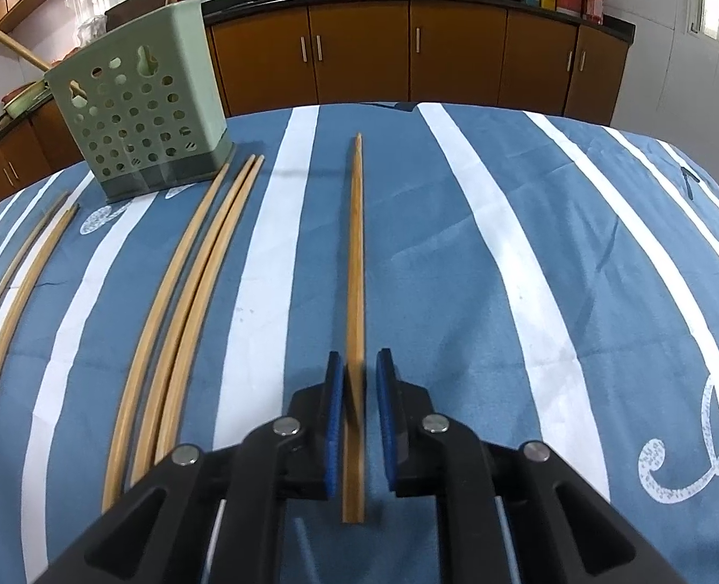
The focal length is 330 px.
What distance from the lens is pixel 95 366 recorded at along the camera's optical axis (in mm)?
132

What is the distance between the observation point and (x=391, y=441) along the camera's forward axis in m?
0.08

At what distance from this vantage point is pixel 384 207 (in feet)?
0.64

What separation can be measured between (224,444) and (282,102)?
4.505ft

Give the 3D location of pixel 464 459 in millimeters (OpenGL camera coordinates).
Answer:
(24, -38, -66)

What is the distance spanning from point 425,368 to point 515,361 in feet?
0.13

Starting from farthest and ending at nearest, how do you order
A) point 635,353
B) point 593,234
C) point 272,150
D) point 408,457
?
point 272,150 → point 593,234 → point 635,353 → point 408,457

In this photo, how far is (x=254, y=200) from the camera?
20.8 cm

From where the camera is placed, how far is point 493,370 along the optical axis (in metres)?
0.13

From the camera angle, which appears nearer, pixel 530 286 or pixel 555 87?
pixel 530 286

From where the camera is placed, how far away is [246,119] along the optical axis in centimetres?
30.3

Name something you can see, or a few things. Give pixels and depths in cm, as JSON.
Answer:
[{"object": "single chopstick", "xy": [356, 266], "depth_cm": 16.1}]

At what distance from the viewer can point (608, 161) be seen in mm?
245

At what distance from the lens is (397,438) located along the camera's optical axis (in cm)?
7.7

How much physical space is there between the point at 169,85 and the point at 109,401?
0.654 ft

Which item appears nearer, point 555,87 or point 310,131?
point 310,131

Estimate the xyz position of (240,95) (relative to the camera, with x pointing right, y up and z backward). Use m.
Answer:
(-0.489, 0.798, -1.113)

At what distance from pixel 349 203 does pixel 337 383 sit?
12.7 cm
